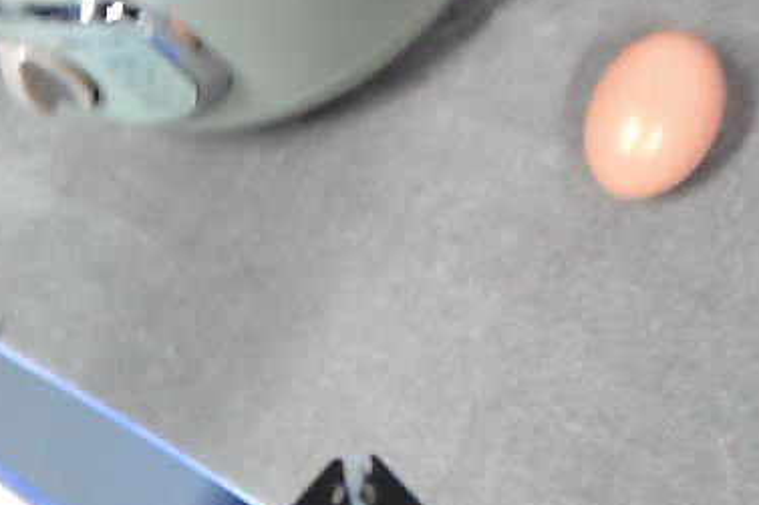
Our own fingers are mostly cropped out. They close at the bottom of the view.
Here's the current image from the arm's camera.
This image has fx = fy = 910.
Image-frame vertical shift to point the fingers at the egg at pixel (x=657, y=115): Up
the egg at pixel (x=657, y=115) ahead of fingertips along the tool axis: 7.4 inches
